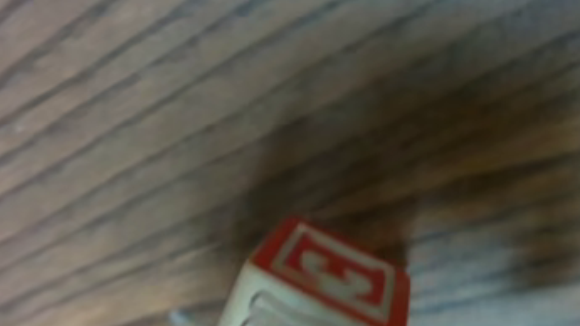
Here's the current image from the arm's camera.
The spot at (496, 288) lies at roughly 110 mm from the camera.
The image puts the spot at (61, 298) at a depth of 139 mm.
As far as I can tell, the spot at (195, 135) is 121 mm from the camera.
The spot at (160, 189) is at a depth of 126 mm.
The image puts the spot at (71, 126) at a depth of 128 mm.
The 3D distance between the spot at (491, 298) and the spot at (71, 126) comes to 100 mm.
A straight line from the spot at (496, 288) to the spot at (237, 147) would be 63 mm long.
Looking through the camera, the spot at (237, 147) is about 119 mm away.
